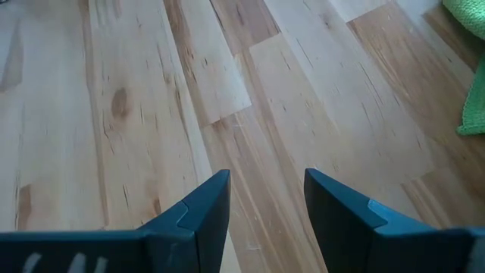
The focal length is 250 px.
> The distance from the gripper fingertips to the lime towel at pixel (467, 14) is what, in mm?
159
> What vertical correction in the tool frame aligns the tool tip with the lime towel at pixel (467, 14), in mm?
up 73
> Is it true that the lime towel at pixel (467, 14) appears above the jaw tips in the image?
yes
